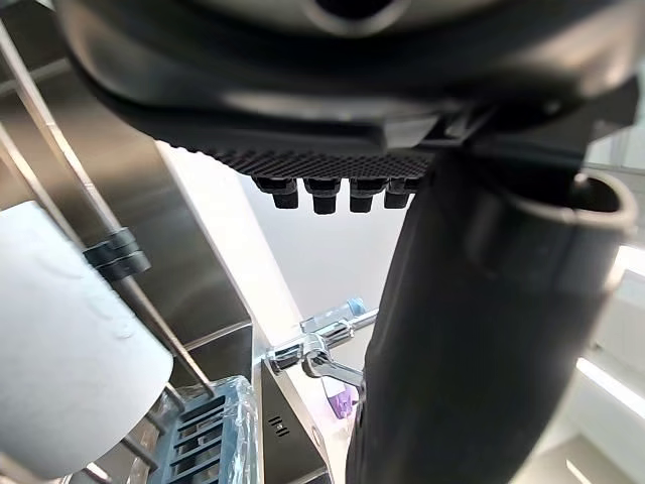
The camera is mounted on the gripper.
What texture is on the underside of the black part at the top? It has a fine, bumpy, ridged texture.
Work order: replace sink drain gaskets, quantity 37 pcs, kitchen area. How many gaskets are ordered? 37 pcs
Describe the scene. A large black device fills the top and right of the view, close to the camera. Beyond it are a metal sink with a chrome tap, and a rack with metal bars, a white rounded object and a blue-grey slotted basket. Bright strips of light show at the right.
depth from camera for the spot at pixel (x=232, y=74)
[centimeters] Digits only. 4.2
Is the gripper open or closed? I can't tell from this view.
Which one is less deep in the scene, the spot at pixel (x=247, y=458) or the cup at (x=60, y=353)? cup at (x=60, y=353)
